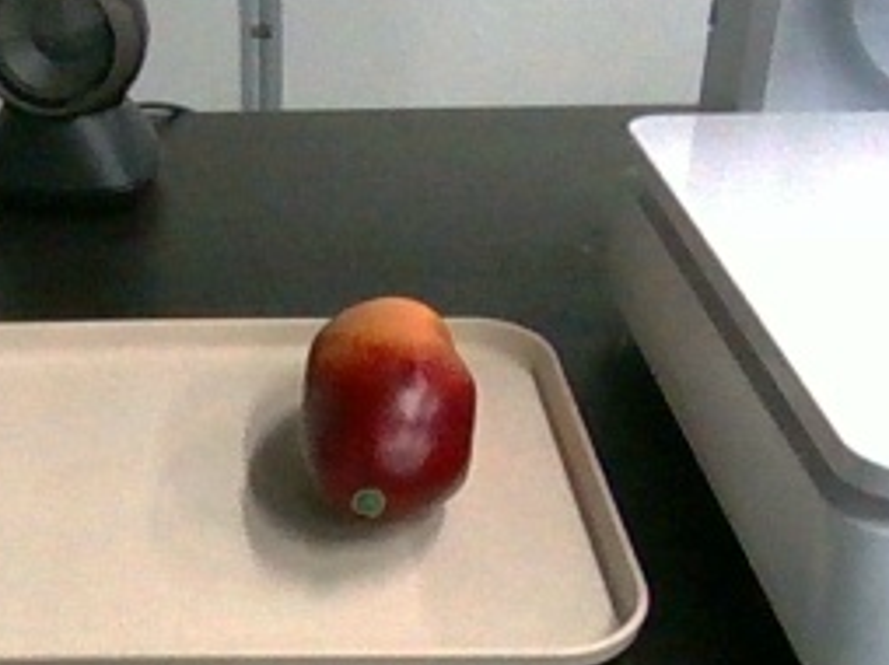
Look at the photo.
Jaw opening for the dark red mango?
a: 0.020 m b: 0.040 m c: 0.058 m d: 0.028 m
Answer: c: 0.058 m
What's nearer the camera in this picture, the round black barcode scanner or the beige tray?
a: the beige tray b: the round black barcode scanner
Answer: a: the beige tray
